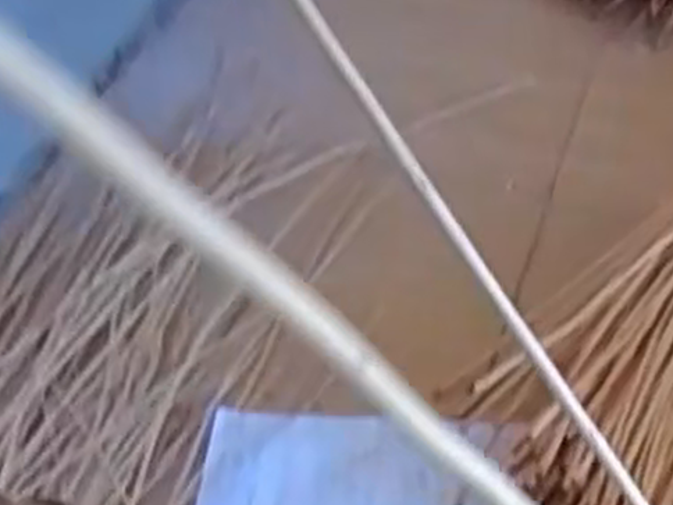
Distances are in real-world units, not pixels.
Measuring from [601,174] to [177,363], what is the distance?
1.803 feet

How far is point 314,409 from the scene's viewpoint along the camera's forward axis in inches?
44.12

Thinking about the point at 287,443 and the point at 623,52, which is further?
the point at 623,52

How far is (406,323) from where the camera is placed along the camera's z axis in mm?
1173

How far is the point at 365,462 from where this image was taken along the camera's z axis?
109.2 centimetres

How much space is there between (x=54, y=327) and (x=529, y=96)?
633mm

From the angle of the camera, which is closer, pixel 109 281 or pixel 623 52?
pixel 109 281

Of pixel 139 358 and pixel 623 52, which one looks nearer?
pixel 139 358

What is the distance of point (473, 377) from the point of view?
3.667 feet

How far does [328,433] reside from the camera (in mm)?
1113

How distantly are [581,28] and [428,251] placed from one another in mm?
516

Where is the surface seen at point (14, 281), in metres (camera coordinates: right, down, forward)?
(-0.330, 0.031, 1.258)

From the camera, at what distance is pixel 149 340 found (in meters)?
1.168

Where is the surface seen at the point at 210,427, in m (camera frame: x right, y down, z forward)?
(-0.117, 0.171, 1.118)

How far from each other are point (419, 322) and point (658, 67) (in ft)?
1.834

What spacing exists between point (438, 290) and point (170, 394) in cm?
29.2

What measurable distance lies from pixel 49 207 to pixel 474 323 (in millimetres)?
487

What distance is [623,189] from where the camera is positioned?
4.245 feet

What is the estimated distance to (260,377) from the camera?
1.135 meters

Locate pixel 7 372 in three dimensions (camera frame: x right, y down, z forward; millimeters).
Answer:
(-310, 116, 1158)

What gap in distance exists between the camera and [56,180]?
4.211ft
